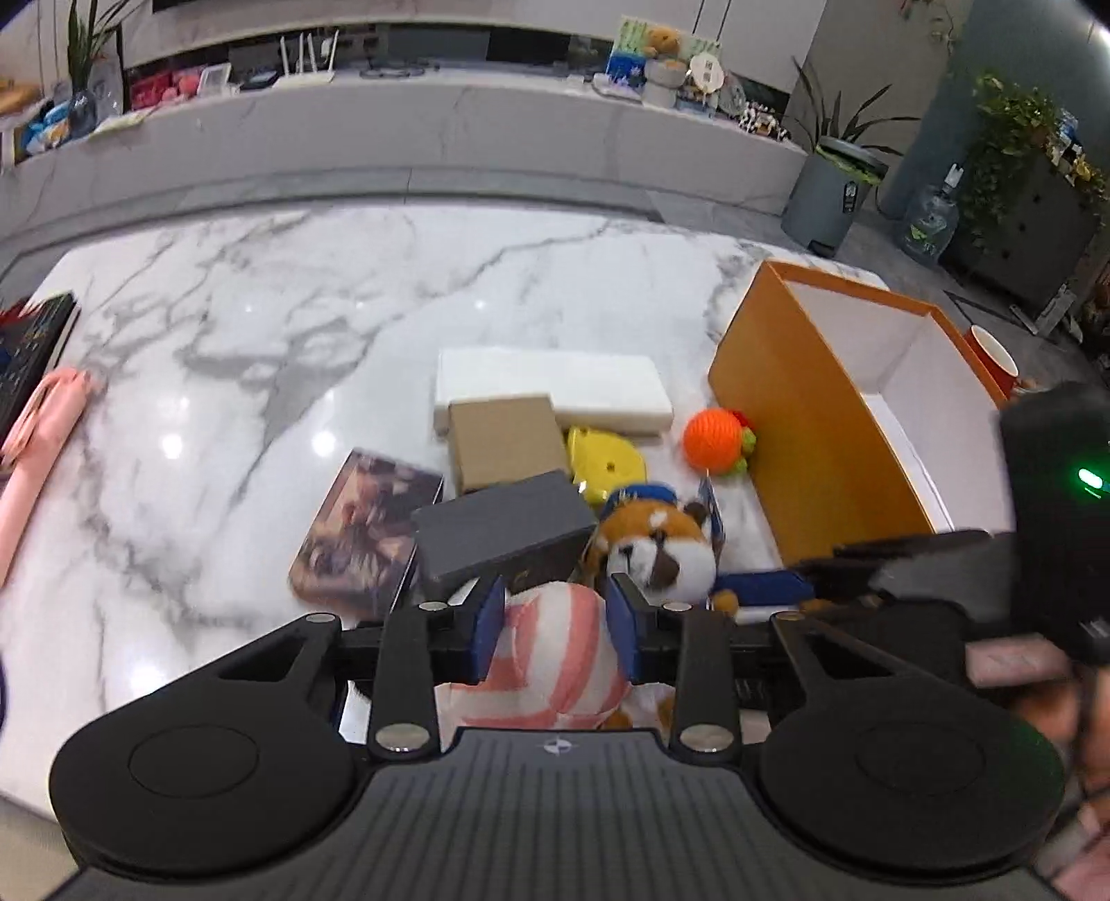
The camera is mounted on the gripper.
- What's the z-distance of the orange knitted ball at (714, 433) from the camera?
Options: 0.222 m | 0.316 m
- 0.316 m
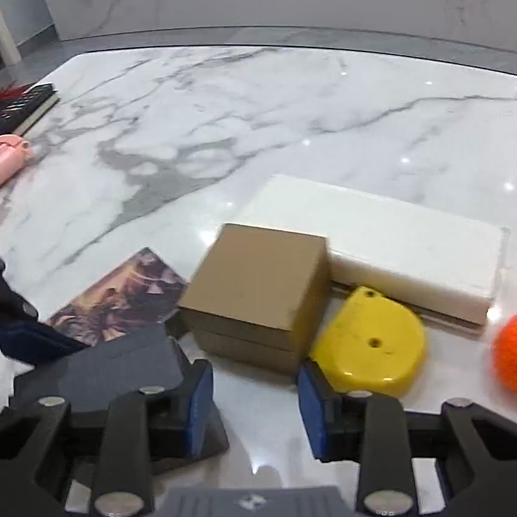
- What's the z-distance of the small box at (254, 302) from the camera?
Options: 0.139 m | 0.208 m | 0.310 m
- 0.208 m
